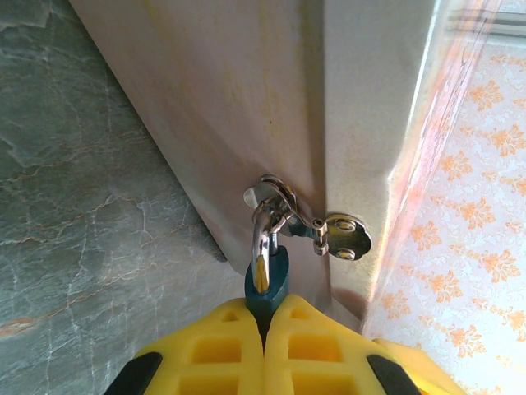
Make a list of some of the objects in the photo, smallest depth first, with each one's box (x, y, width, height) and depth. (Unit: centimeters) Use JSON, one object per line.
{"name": "white door", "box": [72, 0, 413, 326], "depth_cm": 5.6}
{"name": "silver metal hasp latch", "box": [243, 174, 128, 88], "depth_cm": 8.5}

